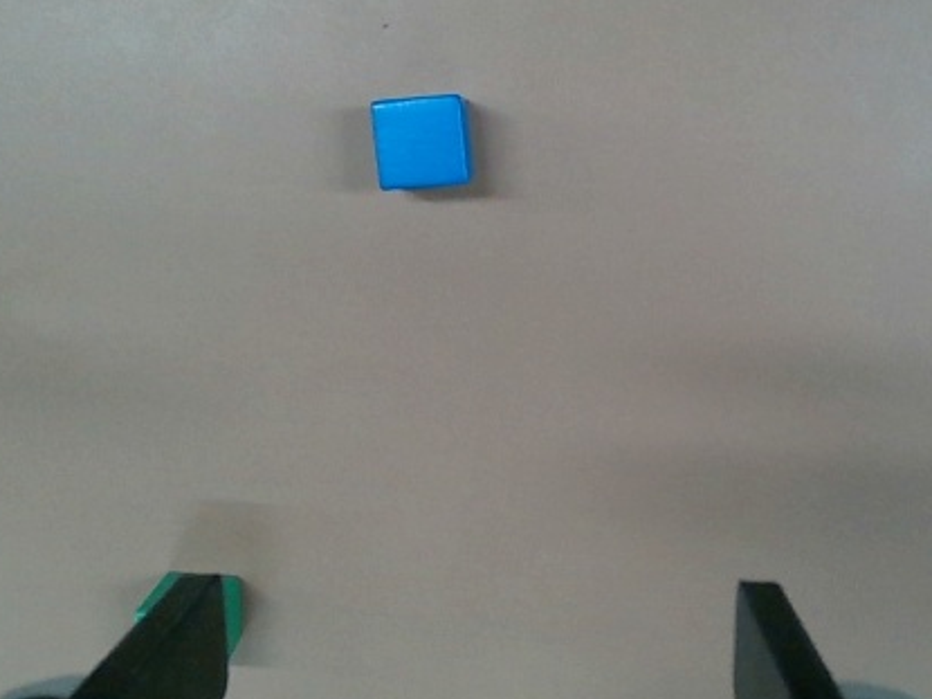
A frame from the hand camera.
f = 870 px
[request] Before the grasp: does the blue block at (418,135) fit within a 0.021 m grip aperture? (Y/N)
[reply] N
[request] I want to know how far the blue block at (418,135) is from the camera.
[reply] I'd estimate 479 mm.
